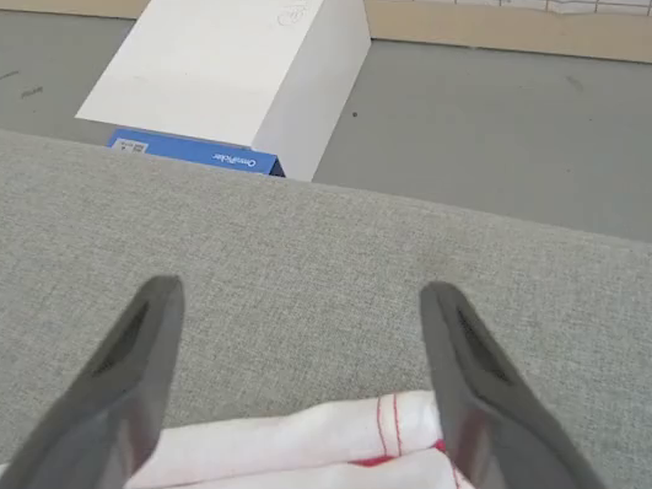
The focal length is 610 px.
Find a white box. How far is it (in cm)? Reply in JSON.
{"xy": [230, 46], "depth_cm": 63.7}
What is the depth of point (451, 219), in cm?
23.5
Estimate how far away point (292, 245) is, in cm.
24.5
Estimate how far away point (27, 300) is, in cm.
25.7
